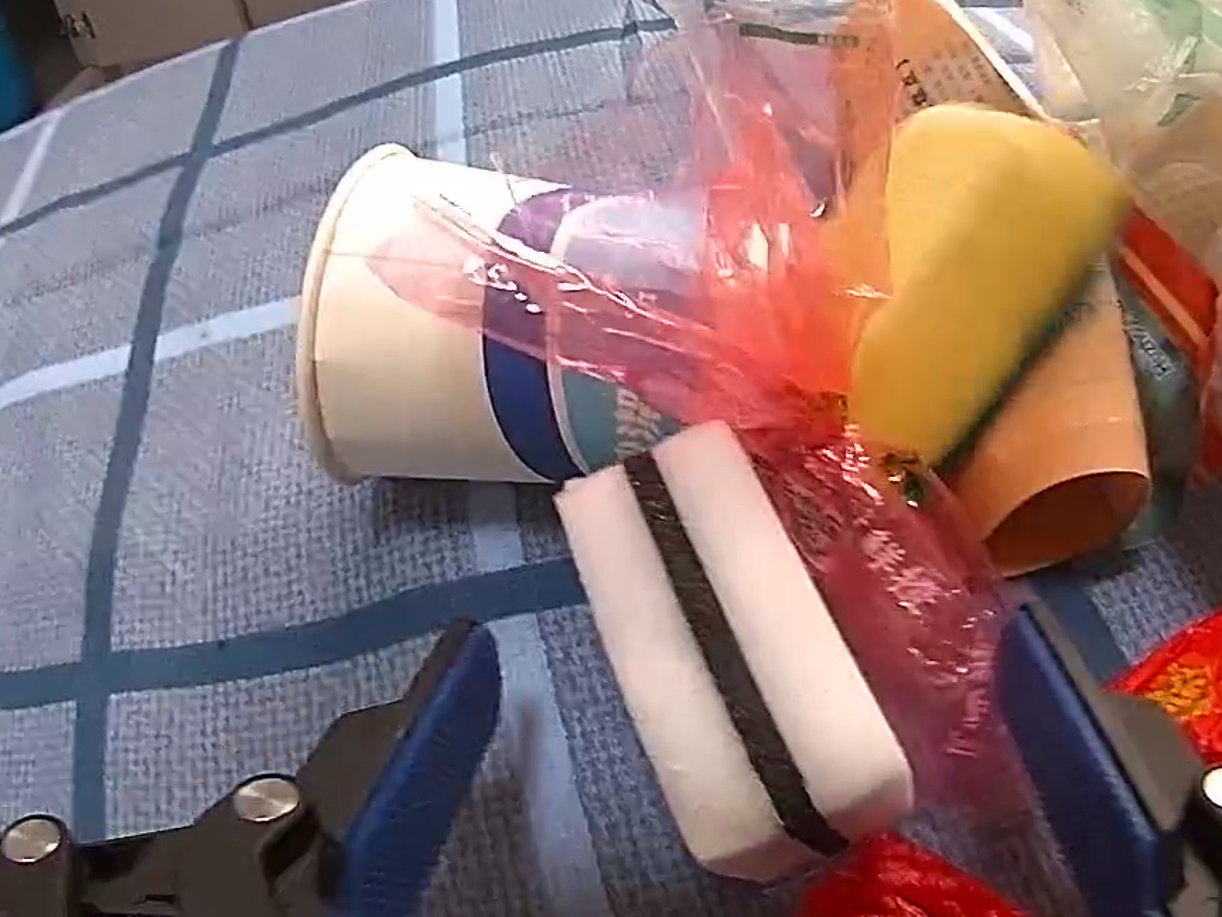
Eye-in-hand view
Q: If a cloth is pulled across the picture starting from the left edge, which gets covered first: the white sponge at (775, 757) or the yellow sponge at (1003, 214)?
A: The white sponge
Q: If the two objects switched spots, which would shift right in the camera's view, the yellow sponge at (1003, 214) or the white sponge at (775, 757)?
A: The white sponge
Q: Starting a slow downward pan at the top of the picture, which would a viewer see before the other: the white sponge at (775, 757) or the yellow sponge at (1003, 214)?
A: The yellow sponge
